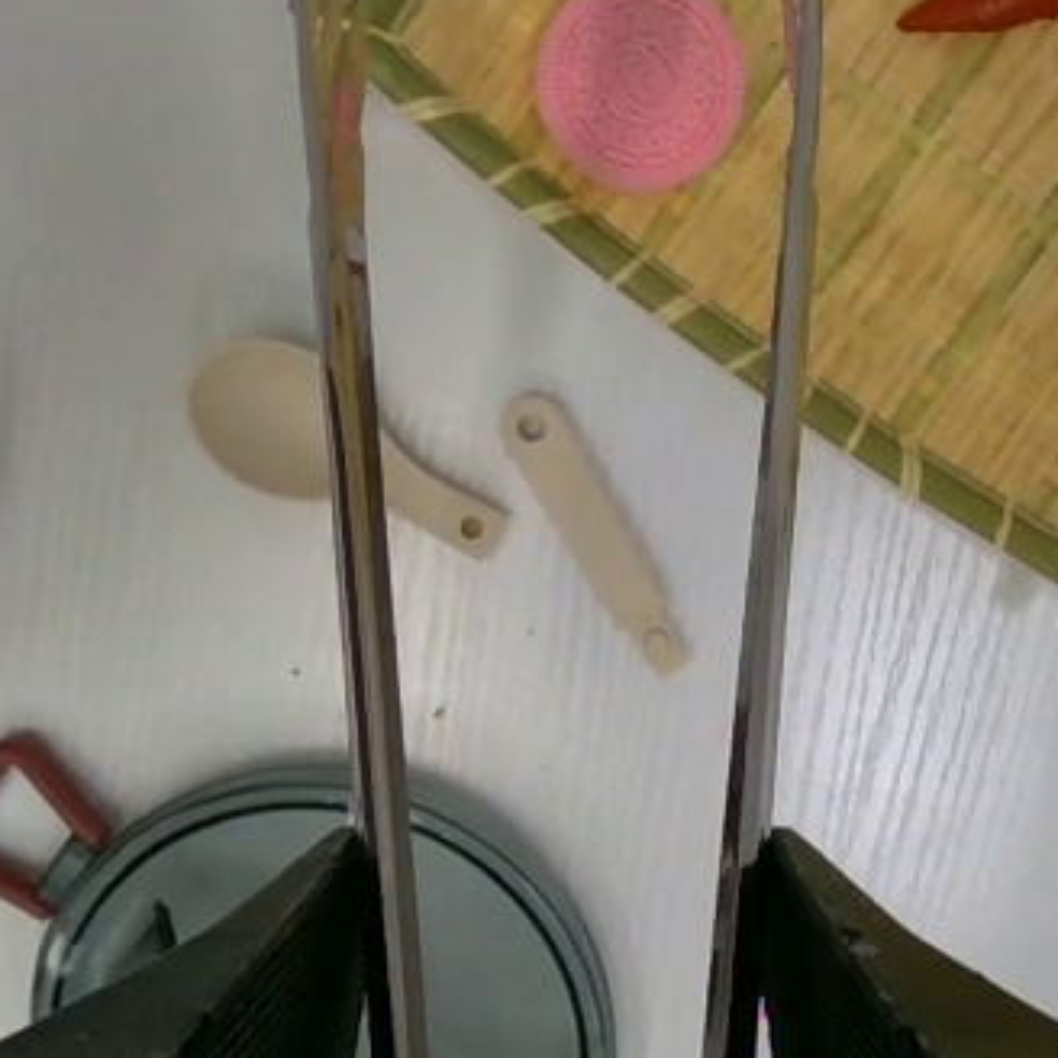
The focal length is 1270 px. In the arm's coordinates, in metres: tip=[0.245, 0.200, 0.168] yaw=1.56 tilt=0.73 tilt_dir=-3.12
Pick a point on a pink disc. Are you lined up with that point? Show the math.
Pink disc: pixel (643, 72)
Where the gripper would land if it went straight down: (583, 665)
Error right in the image ≈ 0.012 m
Error up in the image ≈ 0.128 m
Image right, in the arm's axes = (cos(yaw), sin(yaw)) = (cos(1.56), sin(1.56)) = (0.011, 1.000)
Image up, in the arm's axes = (-sin(yaw), cos(yaw)) = (-1.000, 0.011)
Move = error right × image right + error up × image up = 0.012 × (0.011, 1.000) + 0.128 × (-1.000, 0.011) = (-0.128, 0.013) m
Goal = tip + move = (0.245, 0.200) + (-0.128, 0.013) = (0.117, 0.213) m
Distance to move = √((-0.128)² + 0.013²) = 0.129 m
Lined up (within 0.02 m)? 0.129 ≥ 0.02, so no
